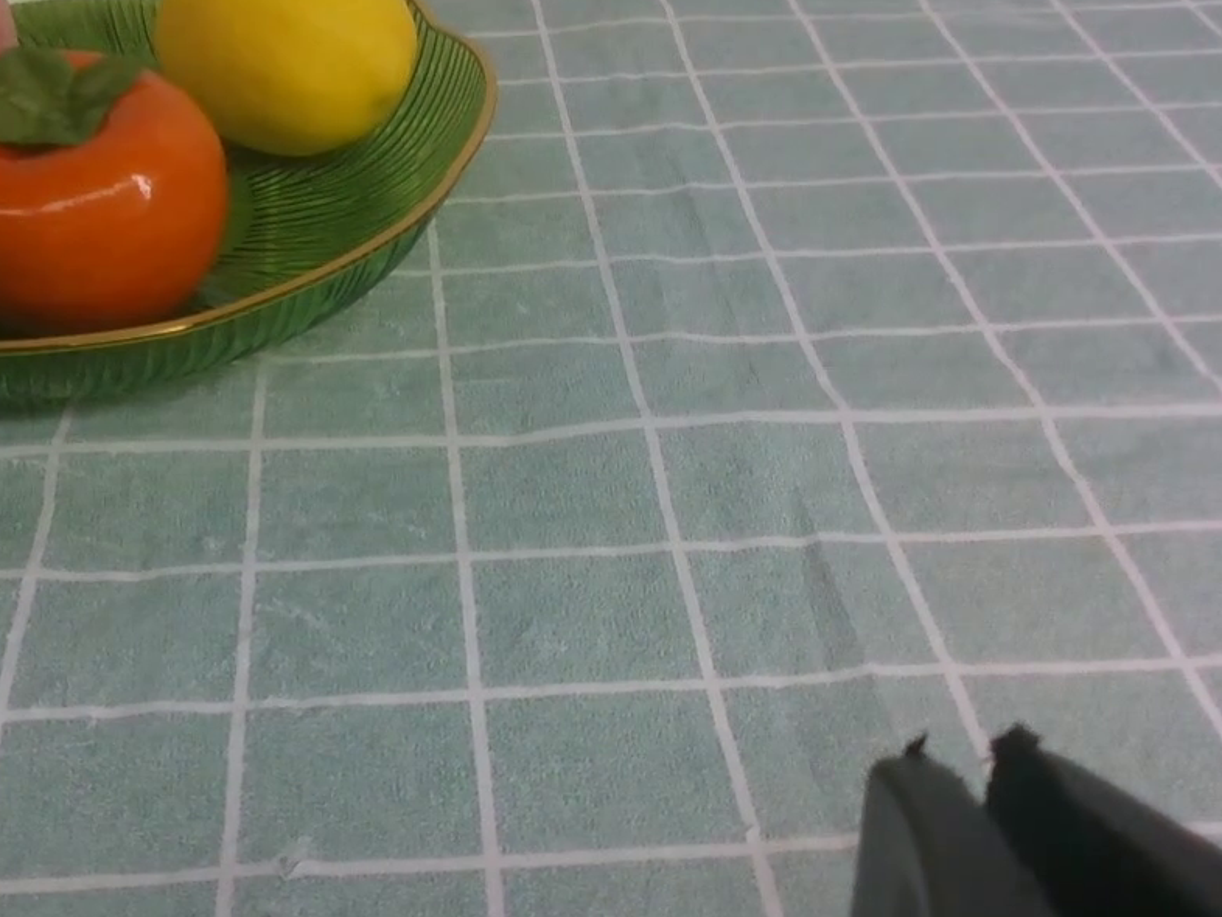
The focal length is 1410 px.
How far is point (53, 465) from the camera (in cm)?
33.8
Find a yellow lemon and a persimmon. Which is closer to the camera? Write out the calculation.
Yellow lemon: pixel (286, 24), depth ≈ 40.2 cm
Persimmon: pixel (52, 167), depth ≈ 34.4 cm
Compare the depths: 34.4 < 40.2
Closer to the camera: persimmon
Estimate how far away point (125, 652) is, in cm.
29.3
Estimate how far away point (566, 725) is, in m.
0.276
